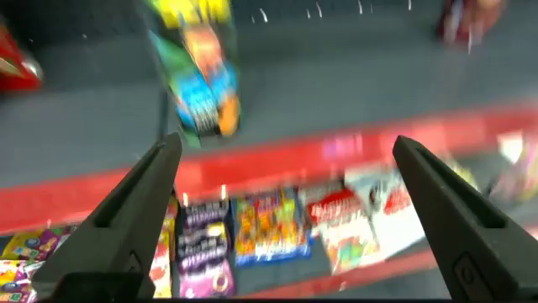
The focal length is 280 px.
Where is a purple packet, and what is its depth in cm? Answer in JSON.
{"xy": [208, 283], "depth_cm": 55.1}
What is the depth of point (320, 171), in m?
0.274
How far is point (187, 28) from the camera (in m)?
0.189
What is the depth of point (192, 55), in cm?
20.1
